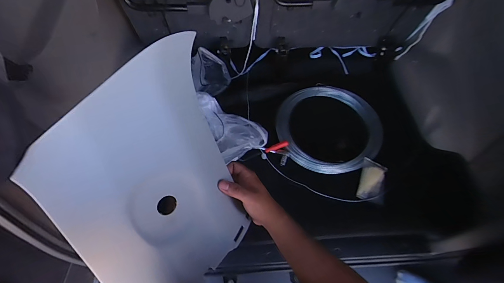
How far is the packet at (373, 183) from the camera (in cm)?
102.9
